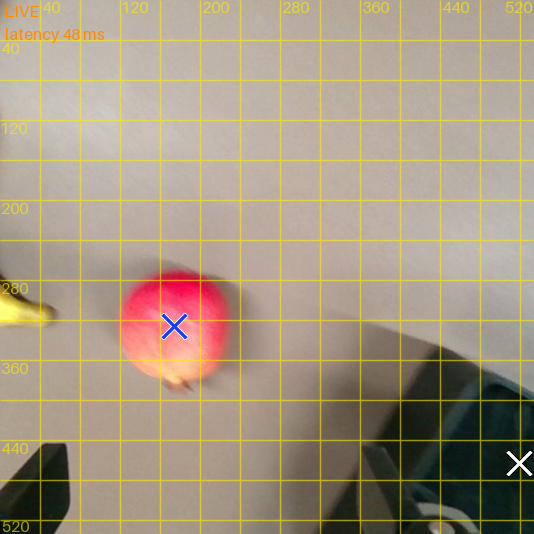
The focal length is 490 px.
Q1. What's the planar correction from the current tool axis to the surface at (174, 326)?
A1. 3.4 centimeters to the left, then 2.3 centimeters up

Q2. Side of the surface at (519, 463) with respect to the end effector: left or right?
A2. right

